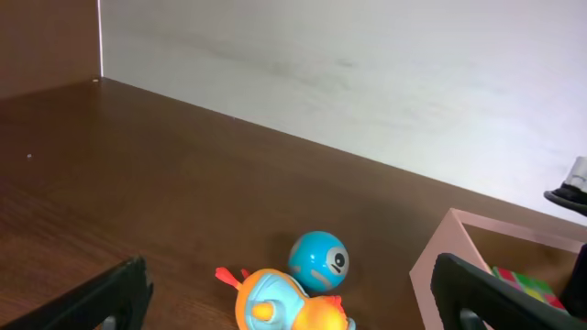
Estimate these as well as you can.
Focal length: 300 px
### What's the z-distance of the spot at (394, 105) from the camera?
569 mm

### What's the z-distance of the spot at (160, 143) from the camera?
481 mm

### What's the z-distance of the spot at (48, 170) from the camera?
365 mm

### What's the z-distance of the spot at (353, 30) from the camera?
534 mm

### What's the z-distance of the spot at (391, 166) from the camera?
613 mm

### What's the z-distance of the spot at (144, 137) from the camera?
487 mm

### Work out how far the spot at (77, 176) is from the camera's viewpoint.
366 mm

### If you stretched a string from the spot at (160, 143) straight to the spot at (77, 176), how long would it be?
135 mm

